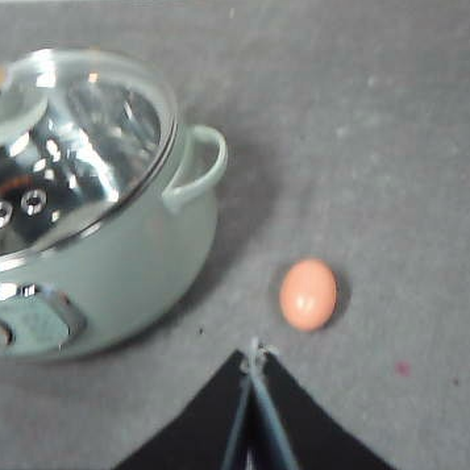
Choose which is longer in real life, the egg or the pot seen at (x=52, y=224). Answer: The pot
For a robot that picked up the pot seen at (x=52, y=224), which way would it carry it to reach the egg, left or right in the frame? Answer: Right
